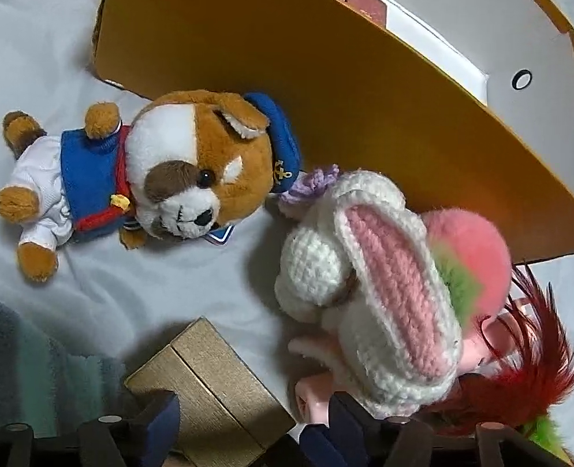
What's the range from the camera to the plush dog @ (138,173) in m? Tell me briefly. Answer: That's 0.16 m.
Let me know the depth of the small gold box @ (209,401). Use m. Tell me briefly. Answer: 0.16 m.
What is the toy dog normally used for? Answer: It is normally used for playing with or cuddling.
Point (217,244) vs point (269,109), which is nearer the lens? Tell me briefly. Answer: That's point (269,109).
Is the orange bin @ (312,103) more distant from the camera than 0.1 m? Answer: Yes
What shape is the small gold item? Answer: Rectangular, like a box
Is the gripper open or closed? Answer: Open
